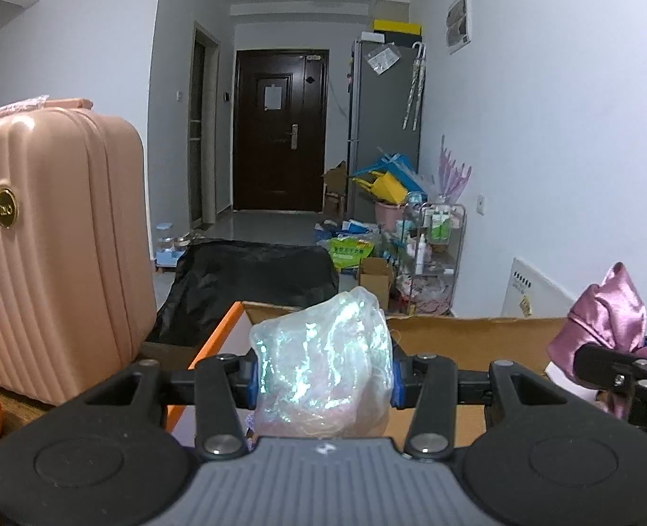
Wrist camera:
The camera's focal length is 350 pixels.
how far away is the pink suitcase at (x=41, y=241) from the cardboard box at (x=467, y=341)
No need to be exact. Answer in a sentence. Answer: The estimated distance from the pink suitcase at (x=41, y=241) to the cardboard box at (x=467, y=341) is 34 cm.
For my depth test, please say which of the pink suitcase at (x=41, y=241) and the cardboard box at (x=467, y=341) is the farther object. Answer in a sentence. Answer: From the camera's viewpoint, the farther of the pink suitcase at (x=41, y=241) and the cardboard box at (x=467, y=341) is the cardboard box.
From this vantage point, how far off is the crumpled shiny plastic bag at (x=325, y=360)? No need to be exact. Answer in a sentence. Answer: From the lens, the crumpled shiny plastic bag at (x=325, y=360) is about 11 cm away.
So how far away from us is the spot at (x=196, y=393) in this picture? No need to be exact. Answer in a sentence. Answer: The spot at (x=196, y=393) sits 8 cm from the camera.
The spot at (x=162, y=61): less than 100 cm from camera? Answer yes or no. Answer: no
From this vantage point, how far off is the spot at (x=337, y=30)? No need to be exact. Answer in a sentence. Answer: From the viewpoint of this photo, the spot at (x=337, y=30) is 368 cm away.
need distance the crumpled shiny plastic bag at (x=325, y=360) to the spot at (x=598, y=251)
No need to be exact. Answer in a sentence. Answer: A straight line from the crumpled shiny plastic bag at (x=325, y=360) to the spot at (x=598, y=251) would be 98 cm long.
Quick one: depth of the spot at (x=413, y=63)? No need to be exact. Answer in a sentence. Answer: The camera sees the spot at (x=413, y=63) at a depth of 236 cm.
